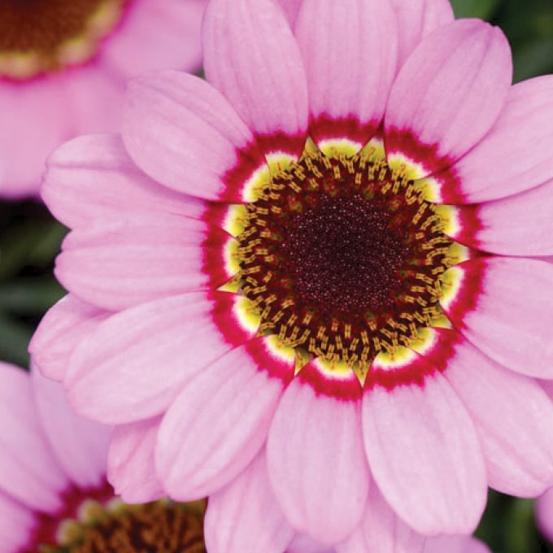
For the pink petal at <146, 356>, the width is 0.4 inches.
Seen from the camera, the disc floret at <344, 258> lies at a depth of 6.1 inches.
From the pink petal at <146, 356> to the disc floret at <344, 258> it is 1.0 inches.
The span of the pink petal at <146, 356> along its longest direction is 0.7 inches.
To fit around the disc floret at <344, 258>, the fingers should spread 0.9 inches.
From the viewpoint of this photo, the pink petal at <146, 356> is 5.5 inches away.
